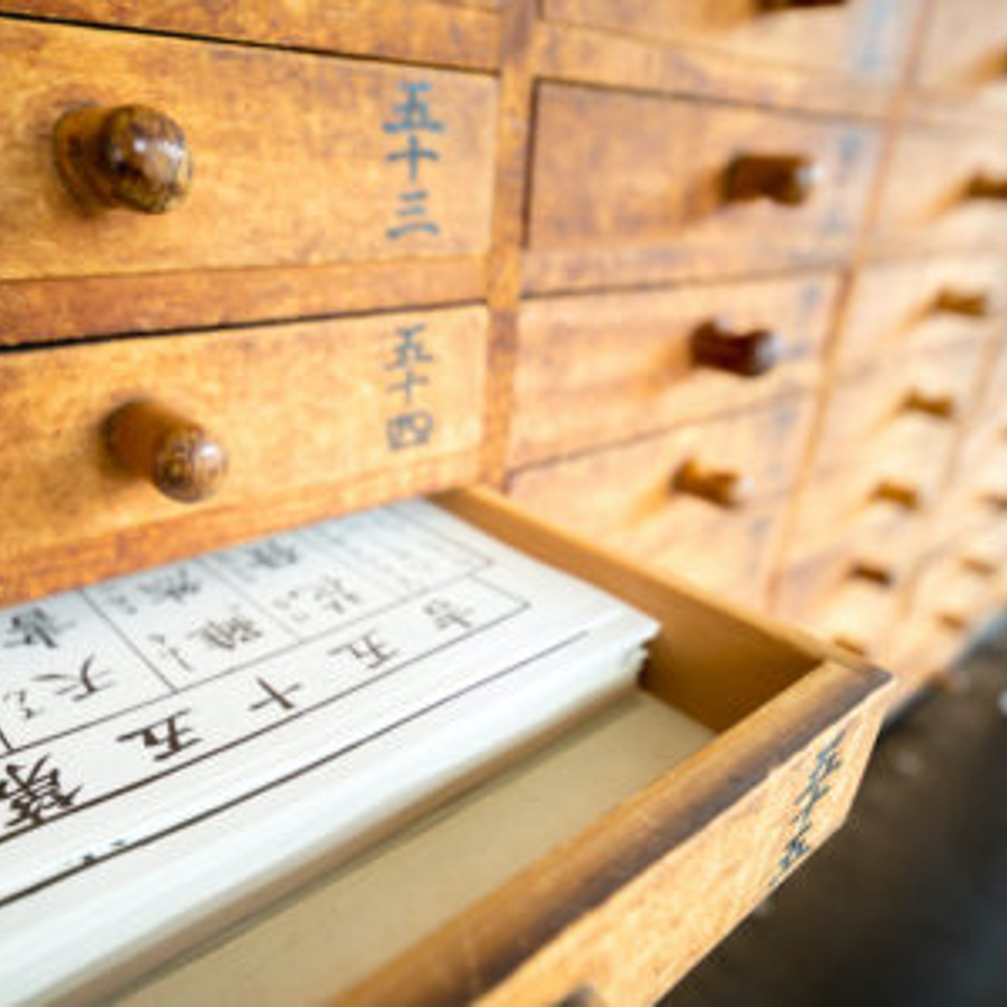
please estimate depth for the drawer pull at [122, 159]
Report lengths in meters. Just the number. 0.173
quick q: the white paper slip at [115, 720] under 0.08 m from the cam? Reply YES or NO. NO
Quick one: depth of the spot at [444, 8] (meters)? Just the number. 0.231
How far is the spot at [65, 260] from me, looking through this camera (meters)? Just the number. 0.194
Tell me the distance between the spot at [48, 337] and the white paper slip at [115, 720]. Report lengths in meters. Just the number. 0.084
